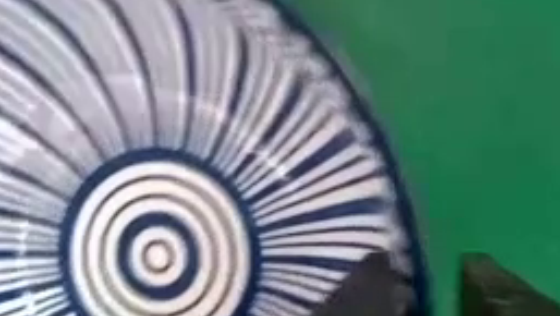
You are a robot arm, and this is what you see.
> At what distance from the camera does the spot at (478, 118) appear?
0.138 m
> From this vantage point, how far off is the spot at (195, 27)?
0.120 m
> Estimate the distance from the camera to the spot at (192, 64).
0.123 m
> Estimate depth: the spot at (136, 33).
0.123 m
